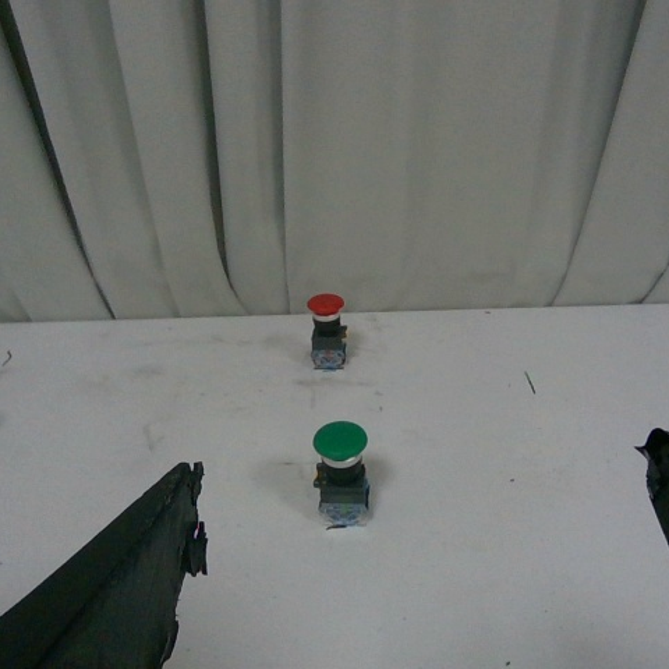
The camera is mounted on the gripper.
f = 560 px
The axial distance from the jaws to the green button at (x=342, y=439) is 22.3 centimetres.
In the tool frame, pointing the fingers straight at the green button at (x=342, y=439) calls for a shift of 1.8 centimetres left and 18.2 centimetres down.
